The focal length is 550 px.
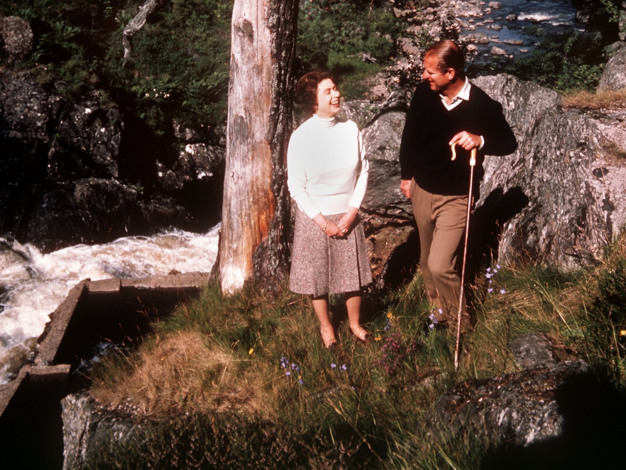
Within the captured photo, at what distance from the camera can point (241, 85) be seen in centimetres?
512

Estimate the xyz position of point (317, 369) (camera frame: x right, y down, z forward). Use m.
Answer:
(0.03, 1.00, 4.12)

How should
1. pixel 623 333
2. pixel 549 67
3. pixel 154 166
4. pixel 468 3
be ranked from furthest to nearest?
pixel 468 3
pixel 549 67
pixel 154 166
pixel 623 333

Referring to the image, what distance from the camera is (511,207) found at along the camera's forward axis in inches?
216

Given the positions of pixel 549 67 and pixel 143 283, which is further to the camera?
pixel 549 67

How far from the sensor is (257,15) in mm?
4934

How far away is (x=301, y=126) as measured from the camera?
13.0ft

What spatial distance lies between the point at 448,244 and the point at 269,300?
203 centimetres

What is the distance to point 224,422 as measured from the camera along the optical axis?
3686mm

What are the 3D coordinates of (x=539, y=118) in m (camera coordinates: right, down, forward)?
(2.36, -1.21, 5.73)

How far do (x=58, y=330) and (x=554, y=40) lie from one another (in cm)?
1243

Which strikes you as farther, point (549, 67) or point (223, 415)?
point (549, 67)

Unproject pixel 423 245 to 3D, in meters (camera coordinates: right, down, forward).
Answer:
(0.90, 0.09, 4.48)

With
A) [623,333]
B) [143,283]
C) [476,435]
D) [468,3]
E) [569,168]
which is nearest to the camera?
[476,435]

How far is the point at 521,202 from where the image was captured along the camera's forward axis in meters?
5.41

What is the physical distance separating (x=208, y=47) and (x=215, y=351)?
29.0 feet

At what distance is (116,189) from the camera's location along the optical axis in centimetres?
958

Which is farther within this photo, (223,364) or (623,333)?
(223,364)

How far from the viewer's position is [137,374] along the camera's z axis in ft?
15.3

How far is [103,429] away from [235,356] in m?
1.13

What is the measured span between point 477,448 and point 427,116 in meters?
2.39

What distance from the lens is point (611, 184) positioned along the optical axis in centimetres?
460

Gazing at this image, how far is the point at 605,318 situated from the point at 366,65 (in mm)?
9638
